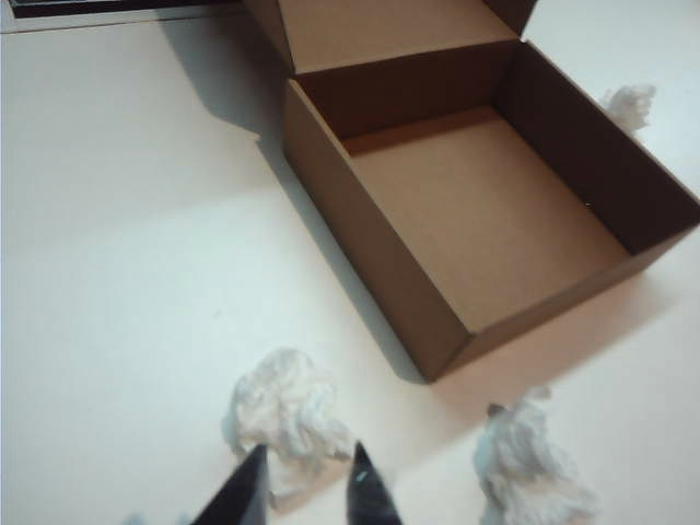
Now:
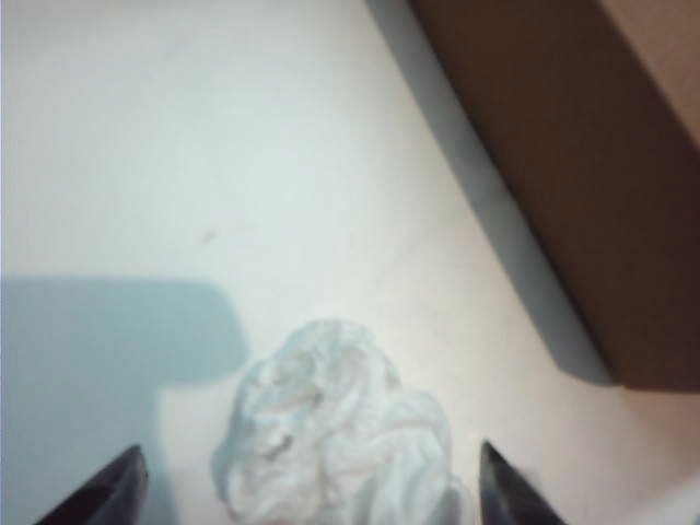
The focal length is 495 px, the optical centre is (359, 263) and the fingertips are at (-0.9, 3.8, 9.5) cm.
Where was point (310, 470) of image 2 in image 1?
[273, 405]
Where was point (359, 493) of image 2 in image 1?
[296, 411]
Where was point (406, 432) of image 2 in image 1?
[316, 384]
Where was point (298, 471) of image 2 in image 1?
[267, 407]
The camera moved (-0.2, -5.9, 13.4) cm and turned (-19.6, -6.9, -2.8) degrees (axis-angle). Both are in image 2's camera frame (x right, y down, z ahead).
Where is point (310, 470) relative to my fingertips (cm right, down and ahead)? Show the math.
Same point in image 1: (273, 405)
Lens distortion: small
With the camera's turn undone = (273, 405) rotated by (19.6, 6.9, 2.8) degrees = (334, 228)
Parallax in y = 228 - 470 = -242 px
Pixels from centre = 228 - 263 = -35 px
Depth = (focal length × move down - pixels from centre × move ahead) / parallax = (495 × (-5.9) - (-35) × 13.4) / (-242) = (-2920.5 - (-469)) / (-242) = -2451.5 / (-242) = 10.1 cm
Right of the camera = (x - centre x) × depth / focal length = (310 - 359) × 10.1 / 495 = -1.0 cm
Down from the camera = (y - centre y) × depth / focal length = (470 - 263) × 10.1 / 495 = 4.2 cm
From the fingertips = (right, down, depth) - fingertips = (-1.0, 4.2, 10.1) - (-0.9, 3.8, 9.5) = (-0.1, 0.4, 0.6) cm
Between the fingers? yes
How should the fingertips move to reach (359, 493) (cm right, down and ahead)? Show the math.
Same point in image 1: (296, 411)
Lens distortion: small
With the camera's turn undone = (296, 411) rotated by (19.6, 6.9, 2.8) degrees = (355, 235)
Parallax in y = 235 - 493 = -258 px
Pixels from centre = 235 - 263 = -28 px
Depth = (focal length × move down - pixels from centre × move ahead) / parallax = (495 × (-5.9) - (-28) × 13.4) / (-258) = (-2920.5 - (-375.2)) / (-258) = -2545.3 / (-258) = 9.9 cm
Right of the camera = (x - centre x) × depth / focal length = (359 - 359) × 9.9 / 495 = 0.0 cm
Down from the camera = (y - centre y) × depth / focal length = (493 - 263) × 9.9 / 495 = 4.6 cm
From the fingertips = (right, down, depth) - fingertips = (0.0, 4.6, 9.9) - (-0.9, 3.8, 9.5) = (0.9, 0.8, 0.4) cm
Between the fingers? yes
